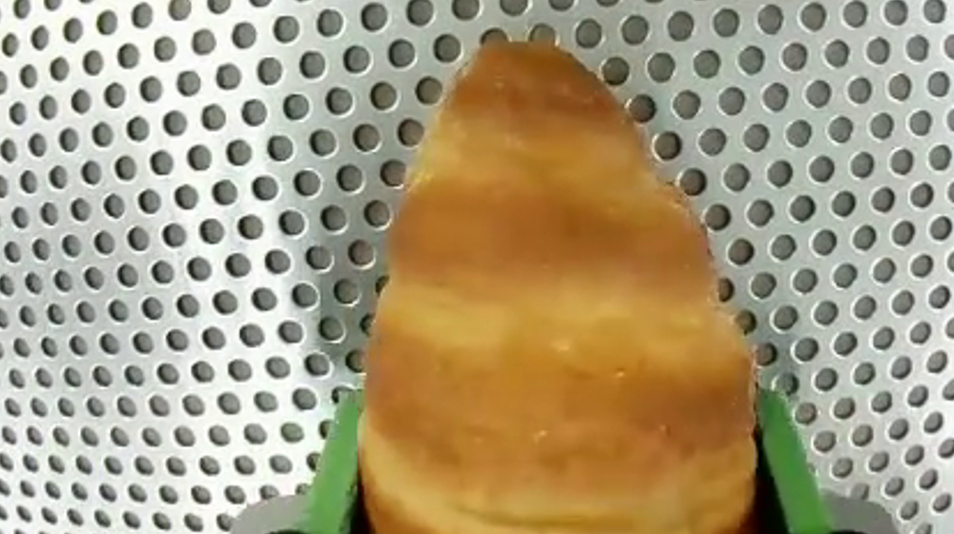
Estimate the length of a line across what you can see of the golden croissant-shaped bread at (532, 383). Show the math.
Real span: about 5.2 cm
Edges: (370, 376), (752, 394)
Span in pixels = sqrt((752 - 370)^2 + (394 - 376)^2) = 382 px
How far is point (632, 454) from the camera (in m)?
0.099
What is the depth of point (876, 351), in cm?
15.6
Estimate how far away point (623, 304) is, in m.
0.103
